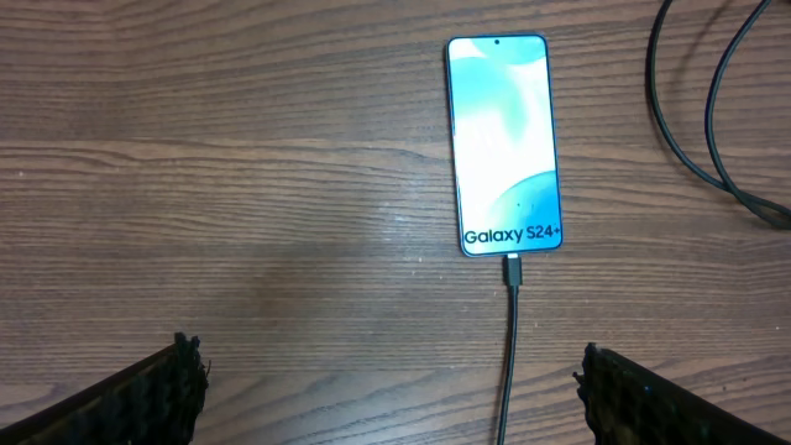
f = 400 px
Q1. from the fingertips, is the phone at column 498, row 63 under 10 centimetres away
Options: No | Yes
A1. No

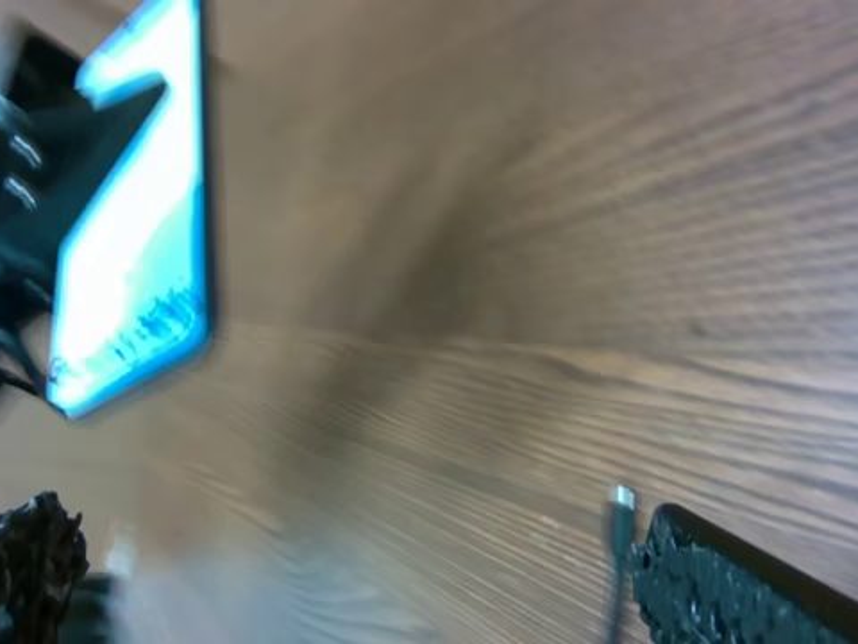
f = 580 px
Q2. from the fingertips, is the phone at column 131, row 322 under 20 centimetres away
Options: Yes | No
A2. Yes

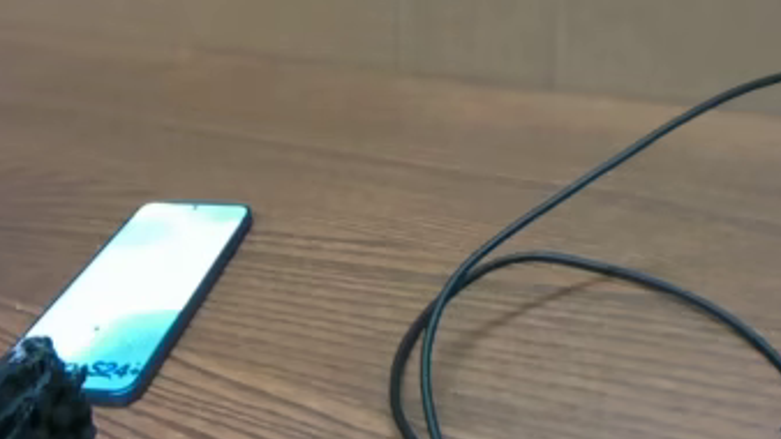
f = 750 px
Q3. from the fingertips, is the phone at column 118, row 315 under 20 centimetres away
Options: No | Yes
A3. No

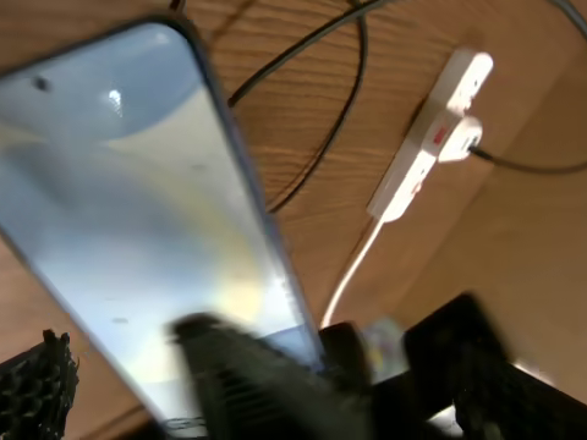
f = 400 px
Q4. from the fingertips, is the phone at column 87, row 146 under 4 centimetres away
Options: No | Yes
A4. No

